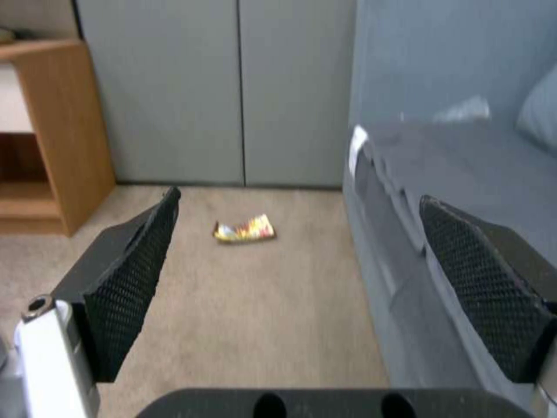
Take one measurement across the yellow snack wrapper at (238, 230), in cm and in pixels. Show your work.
Physical span ≈ 19.0 cm
Opposite edges: (213, 234), (272, 225)
Span in pixels = √((272 - 213)² + (234 - 225)²) = 60 px
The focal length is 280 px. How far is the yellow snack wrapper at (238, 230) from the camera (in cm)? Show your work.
Depth = focal length · physical span / span in pixels = 280 · 19.0 / 60 = 88.7 cm
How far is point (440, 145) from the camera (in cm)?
62.2
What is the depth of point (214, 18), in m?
0.963
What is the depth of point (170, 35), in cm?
99.0
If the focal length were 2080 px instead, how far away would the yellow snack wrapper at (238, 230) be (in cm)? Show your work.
Depth = focal length · physical span / span in pixels = 2080 · 19.0 / 60 = 658.7 cm
